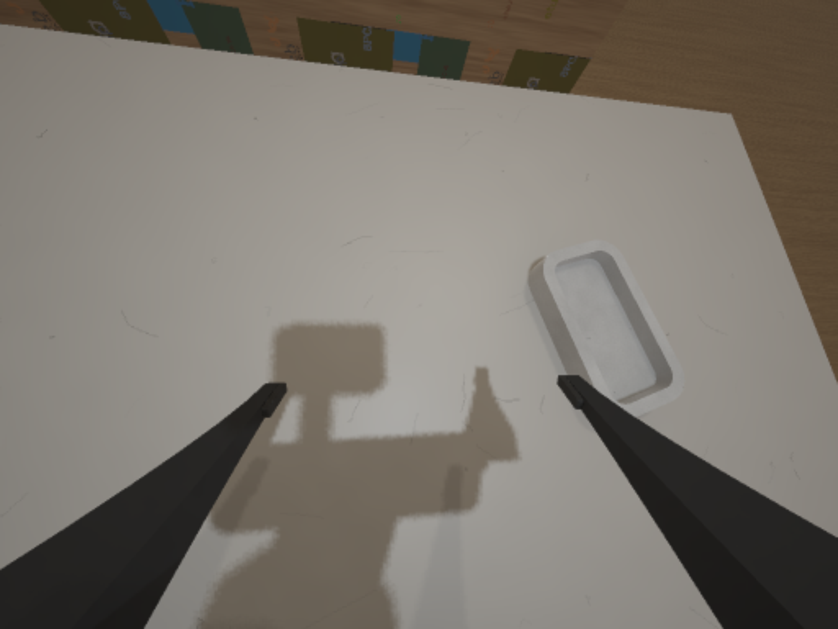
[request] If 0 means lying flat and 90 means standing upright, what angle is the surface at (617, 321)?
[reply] 1°
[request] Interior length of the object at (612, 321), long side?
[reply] 9.8 cm
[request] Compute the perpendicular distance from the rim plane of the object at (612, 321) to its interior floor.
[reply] 1.2 cm
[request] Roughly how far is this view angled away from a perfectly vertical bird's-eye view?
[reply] 18°
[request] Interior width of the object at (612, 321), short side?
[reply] 4.9 cm
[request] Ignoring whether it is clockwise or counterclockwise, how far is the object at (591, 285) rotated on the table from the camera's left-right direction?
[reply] 71°
